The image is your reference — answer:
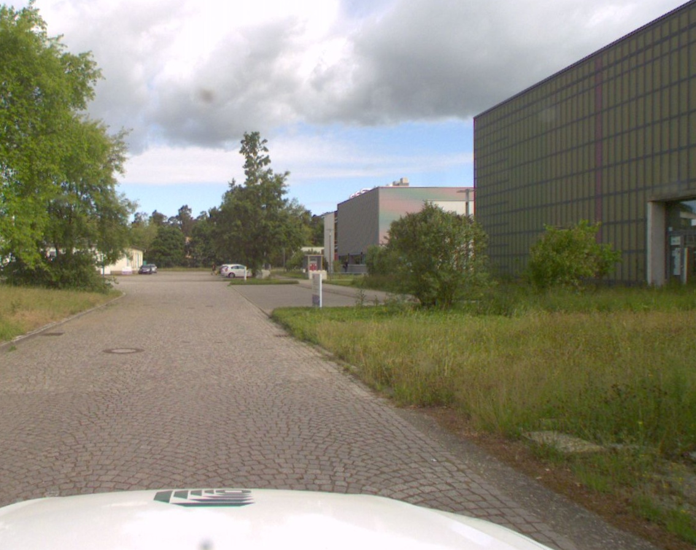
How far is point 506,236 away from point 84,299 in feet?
78.7

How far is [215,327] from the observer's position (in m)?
15.1

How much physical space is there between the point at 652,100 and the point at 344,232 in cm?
4806

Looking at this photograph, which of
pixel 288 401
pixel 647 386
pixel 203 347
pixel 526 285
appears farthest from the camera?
pixel 526 285

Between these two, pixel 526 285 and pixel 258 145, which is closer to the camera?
pixel 526 285

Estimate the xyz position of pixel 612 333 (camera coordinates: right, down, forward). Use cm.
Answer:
(417, 96, 1147)

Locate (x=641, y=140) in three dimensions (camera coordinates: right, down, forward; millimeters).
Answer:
(10643, -5126, 26451)

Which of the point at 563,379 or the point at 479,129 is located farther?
the point at 479,129

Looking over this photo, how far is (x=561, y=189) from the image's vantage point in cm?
3136

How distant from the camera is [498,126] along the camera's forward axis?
1456 inches

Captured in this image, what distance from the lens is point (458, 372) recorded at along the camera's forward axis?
7196 millimetres

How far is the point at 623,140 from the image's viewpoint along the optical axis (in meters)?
27.4

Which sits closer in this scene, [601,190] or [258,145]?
[601,190]

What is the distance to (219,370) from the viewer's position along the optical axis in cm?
859

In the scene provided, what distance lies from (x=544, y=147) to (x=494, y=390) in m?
28.3

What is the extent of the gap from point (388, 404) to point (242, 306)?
16.2 metres

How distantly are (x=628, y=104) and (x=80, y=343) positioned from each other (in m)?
23.9

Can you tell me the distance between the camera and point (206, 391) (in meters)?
7.09

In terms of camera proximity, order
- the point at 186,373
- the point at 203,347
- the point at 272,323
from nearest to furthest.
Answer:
the point at 186,373 → the point at 203,347 → the point at 272,323

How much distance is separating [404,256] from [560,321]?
584 cm

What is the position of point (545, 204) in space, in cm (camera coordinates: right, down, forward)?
(907, -344, 3258)

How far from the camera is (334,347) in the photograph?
33.5 feet

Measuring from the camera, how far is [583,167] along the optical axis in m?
29.9
